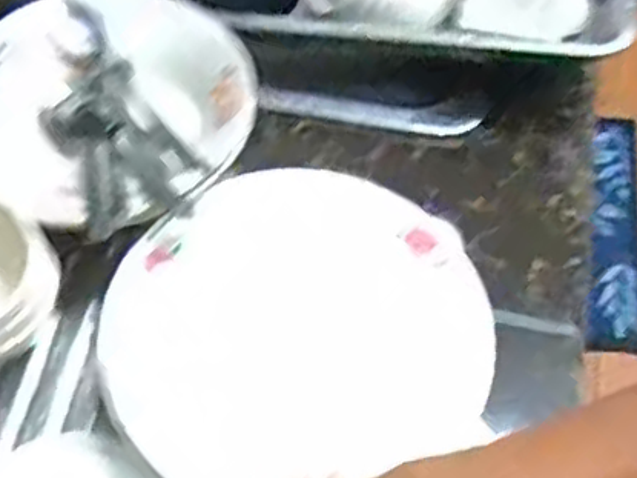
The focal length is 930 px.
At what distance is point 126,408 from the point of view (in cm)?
57.6

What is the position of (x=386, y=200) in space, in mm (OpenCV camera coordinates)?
(47, -27, 660)

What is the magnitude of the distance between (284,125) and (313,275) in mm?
169

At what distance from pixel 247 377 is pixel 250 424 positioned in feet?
0.113

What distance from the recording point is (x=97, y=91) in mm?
705

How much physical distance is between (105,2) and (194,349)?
12.12 inches

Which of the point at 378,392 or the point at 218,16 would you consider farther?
the point at 218,16

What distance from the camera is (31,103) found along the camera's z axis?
2.281 feet

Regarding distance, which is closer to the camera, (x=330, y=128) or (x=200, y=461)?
(x=200, y=461)

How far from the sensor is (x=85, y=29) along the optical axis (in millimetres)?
727

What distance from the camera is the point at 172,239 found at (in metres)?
0.640

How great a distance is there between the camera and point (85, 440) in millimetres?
605

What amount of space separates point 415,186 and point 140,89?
0.773 feet

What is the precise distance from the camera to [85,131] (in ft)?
2.240

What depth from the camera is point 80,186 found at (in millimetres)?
649

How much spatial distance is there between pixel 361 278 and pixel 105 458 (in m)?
0.209

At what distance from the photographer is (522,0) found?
2.410ft

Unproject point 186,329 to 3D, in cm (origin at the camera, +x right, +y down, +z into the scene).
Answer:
(-8.8, 6.0, 61.3)

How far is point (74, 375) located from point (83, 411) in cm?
2.8

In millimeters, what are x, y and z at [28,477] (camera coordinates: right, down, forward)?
(-190, 156, 595)

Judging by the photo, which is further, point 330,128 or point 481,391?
point 330,128
